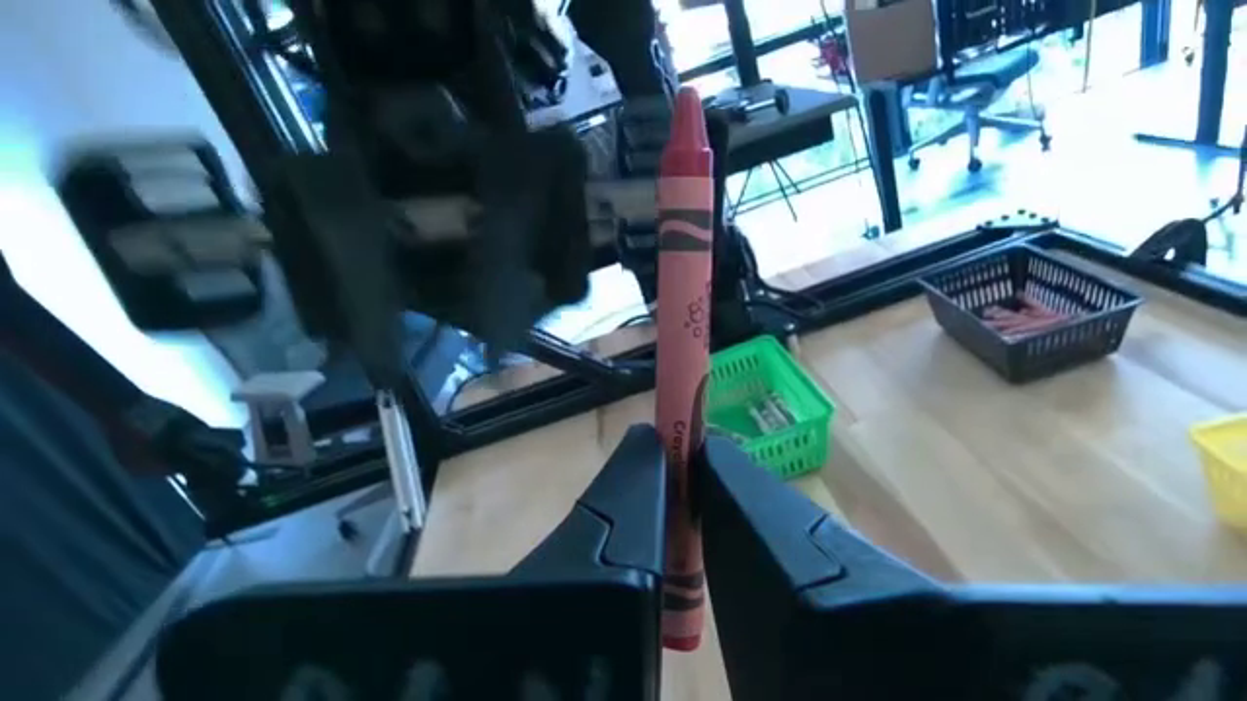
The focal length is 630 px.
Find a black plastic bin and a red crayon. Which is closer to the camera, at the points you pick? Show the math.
Black plastic bin: pixel (984, 283), depth ≈ 64.0 cm
Red crayon: pixel (686, 176), depth ≈ 9.2 cm
Comparison: 9.2 < 64.0
Closer to the camera: red crayon
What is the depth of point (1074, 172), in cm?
293.4
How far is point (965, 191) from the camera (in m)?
3.138
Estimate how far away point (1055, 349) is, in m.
0.500
